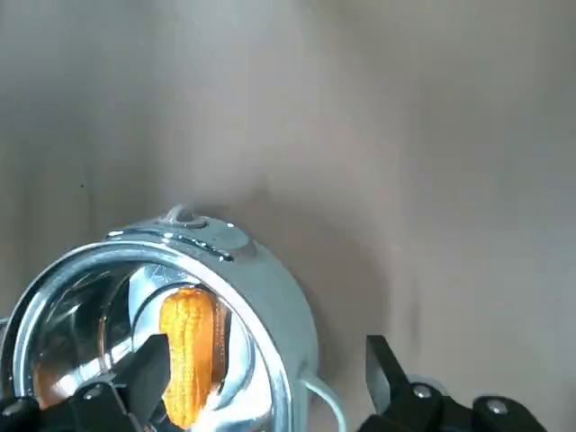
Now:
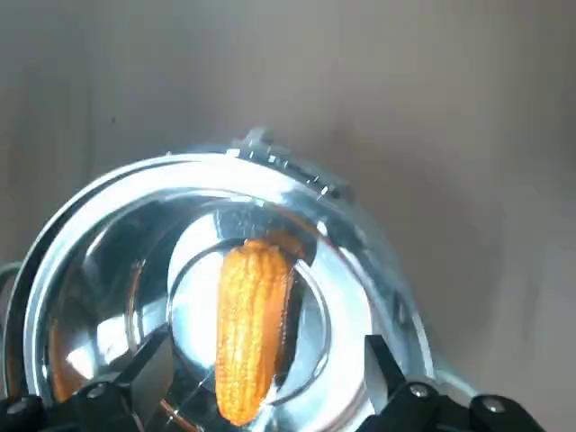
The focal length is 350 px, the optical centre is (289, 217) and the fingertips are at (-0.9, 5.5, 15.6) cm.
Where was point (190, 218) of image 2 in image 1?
[135, 276]
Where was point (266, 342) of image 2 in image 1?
[198, 364]
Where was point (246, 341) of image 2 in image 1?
[181, 365]
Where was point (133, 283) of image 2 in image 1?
[101, 326]
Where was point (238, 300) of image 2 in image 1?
[172, 335]
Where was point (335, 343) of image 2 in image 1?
[257, 360]
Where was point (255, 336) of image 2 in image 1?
[188, 361]
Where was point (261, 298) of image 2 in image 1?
[189, 332]
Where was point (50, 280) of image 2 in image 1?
[32, 328]
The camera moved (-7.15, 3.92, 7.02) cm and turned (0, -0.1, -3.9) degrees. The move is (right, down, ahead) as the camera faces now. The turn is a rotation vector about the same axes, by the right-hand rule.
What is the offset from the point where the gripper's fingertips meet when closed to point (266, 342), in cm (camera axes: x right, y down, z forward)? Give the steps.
In image 1: (198, 364)
Lens distortion: small
Without the rotation = (198, 364) rotated by (0, 0.1, 3.9) degrees = (189, 357)
Parallax in x = 189 - 266 = -77 px
Pixels from centre = 189 - 289 = -100 px
Depth = (focal length * move right - pixels from centre * move ahead) / parallax = (350 * (-7.15) - (-100) * 7.02) / (-77) = (-2502.5 - (-702)) / (-77) = -1800.5 / (-77) = 23.4 cm
Right of the camera = (x - centre x) * depth / focal length = (266 - 289) * 23.4 / 350 = -1.5 cm
Down from the camera = (y - centre y) * depth / focal length = (342 - 217) * 23.4 / 350 = 8.4 cm
From the fingertips = (right, down, depth) - fingertips = (-1.5, 8.4, 23.4) - (-0.9, 5.5, 15.6) = (-0.6, 2.9, 7.8) cm
If I closed now, would that point be between the fingertips? no
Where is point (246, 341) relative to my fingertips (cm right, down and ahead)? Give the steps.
In image 1: (181, 365)
Lens distortion: small
Without the rotation = (181, 365) rotated by (0, 0.1, 3.9) degrees = (172, 357)
Parallax in x = 172 - 246 = -74 px
Pixels from centre = 172 - 289 = -117 px
Depth = (focal length * move right - pixels from centre * move ahead) / parallax = (350 * (-7.15) - (-117) * 7.02) / (-74) = (-2502.5 - (-821.34)) / (-74) = -1681.16 / (-74) = 22.7 cm
Right of the camera = (x - centre x) * depth / focal length = (246 - 289) * 22.7 / 350 = -2.8 cm
Down from the camera = (y - centre y) * depth / focal length = (341 - 217) * 22.7 / 350 = 8.0 cm
From the fingertips = (right, down, depth) - fingertips = (-2.8, 8.0, 22.7) - (-0.9, 5.5, 15.6) = (-1.9, 2.5, 7.1) cm
If I closed now, would that point be between the fingertips? no
